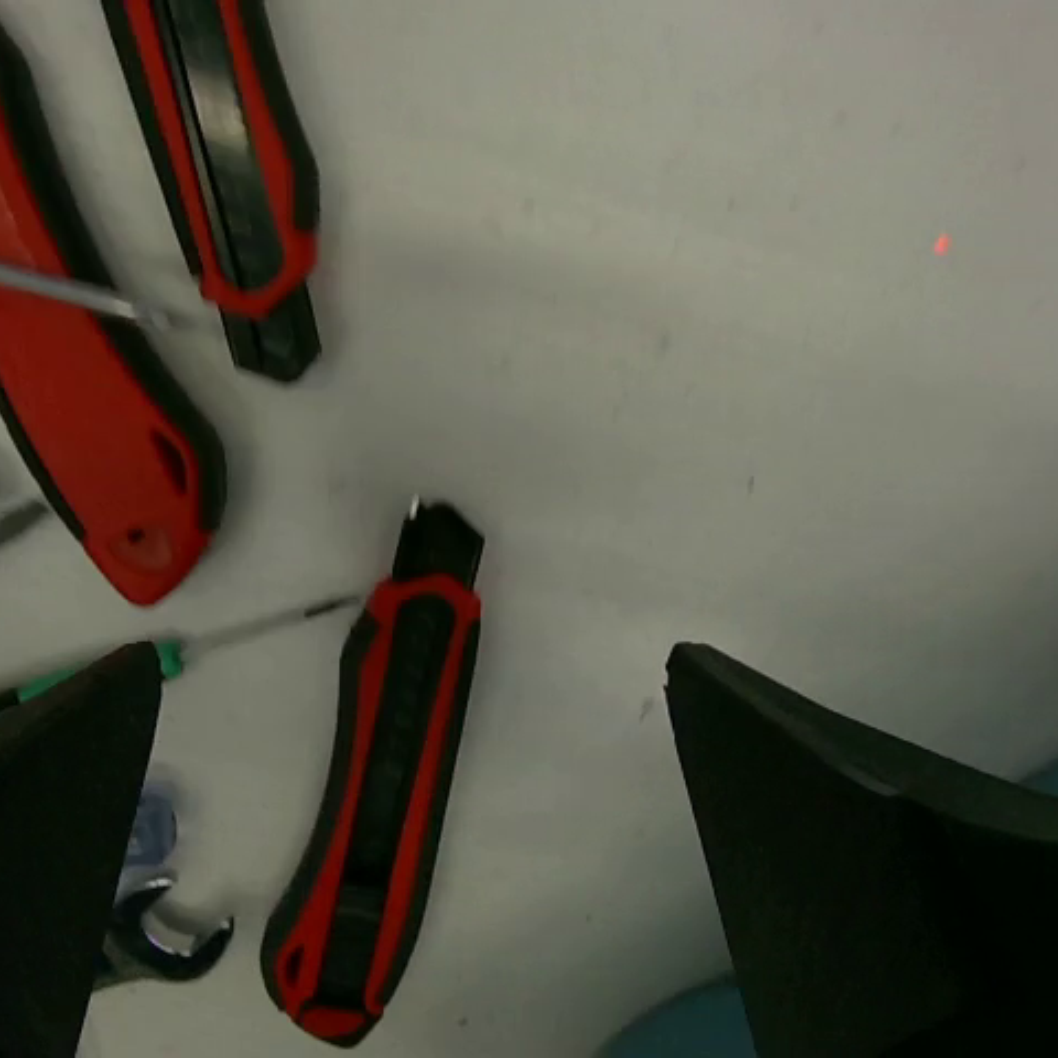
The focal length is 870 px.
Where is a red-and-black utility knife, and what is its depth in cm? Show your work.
Pixel: (344, 926)
Edges: (334, 758), (448, 790)
Size in the image = √((448 − 334)² + (790 − 758)²) = 118 px
Actual size ≈ 3.1 cm
Depth = focal length × actual size ÷ size in the image = 870 × 3.1 ÷ 118 = 22.9 cm
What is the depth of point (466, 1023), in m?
0.259
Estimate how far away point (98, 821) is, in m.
0.123
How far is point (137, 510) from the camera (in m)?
0.196
